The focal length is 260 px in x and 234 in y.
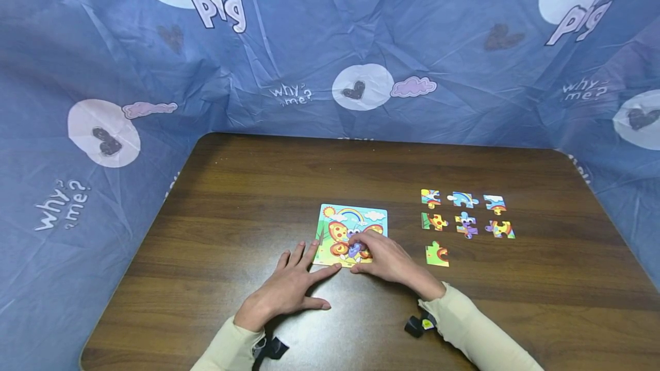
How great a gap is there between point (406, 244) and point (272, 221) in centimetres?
28.8

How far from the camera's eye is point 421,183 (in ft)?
2.07

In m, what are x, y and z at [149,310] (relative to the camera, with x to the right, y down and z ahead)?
(-0.318, 0.239, 0.450)

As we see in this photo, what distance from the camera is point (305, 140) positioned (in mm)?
715

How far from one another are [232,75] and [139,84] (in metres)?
0.19

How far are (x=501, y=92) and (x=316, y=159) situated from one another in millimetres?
431

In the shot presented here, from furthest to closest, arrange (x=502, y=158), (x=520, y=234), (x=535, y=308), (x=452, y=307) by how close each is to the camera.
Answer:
(x=502, y=158) → (x=520, y=234) → (x=535, y=308) → (x=452, y=307)

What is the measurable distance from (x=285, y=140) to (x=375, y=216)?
1.117 feet

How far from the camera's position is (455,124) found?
2.081 feet

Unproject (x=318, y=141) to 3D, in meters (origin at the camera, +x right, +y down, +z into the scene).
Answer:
(-0.039, -0.135, 0.712)

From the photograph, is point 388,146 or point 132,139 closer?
point 132,139

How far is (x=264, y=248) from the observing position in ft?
1.72

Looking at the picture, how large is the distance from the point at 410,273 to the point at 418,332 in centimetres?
10.8

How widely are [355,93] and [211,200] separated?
1.348 ft

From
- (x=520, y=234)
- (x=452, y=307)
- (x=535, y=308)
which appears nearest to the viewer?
(x=452, y=307)

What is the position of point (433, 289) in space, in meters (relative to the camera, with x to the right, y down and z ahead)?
(0.155, 0.178, 0.401)

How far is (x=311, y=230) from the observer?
1.793 feet

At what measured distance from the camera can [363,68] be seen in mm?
487

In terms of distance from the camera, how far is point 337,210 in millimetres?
577

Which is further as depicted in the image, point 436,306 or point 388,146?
point 388,146

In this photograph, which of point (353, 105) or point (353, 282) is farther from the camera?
point (353, 105)

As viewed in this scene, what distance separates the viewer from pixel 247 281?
48.4 cm

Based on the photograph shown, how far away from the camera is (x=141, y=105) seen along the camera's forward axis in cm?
47.8
